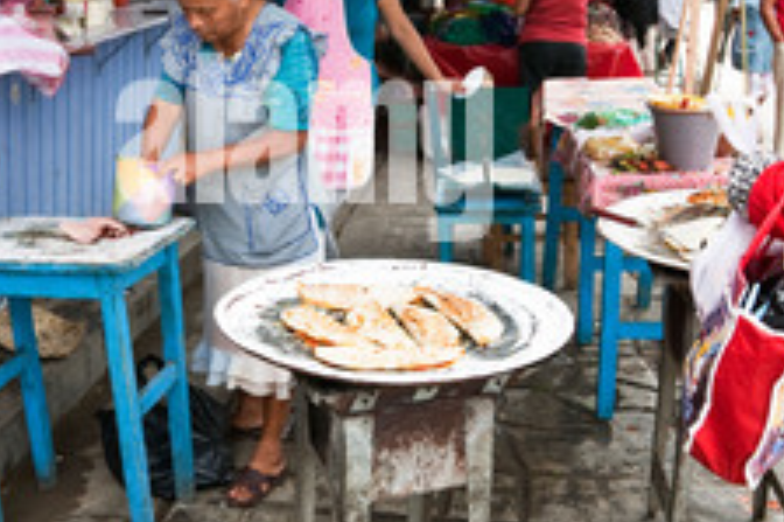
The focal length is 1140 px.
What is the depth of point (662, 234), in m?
3.474
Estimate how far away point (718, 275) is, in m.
2.311
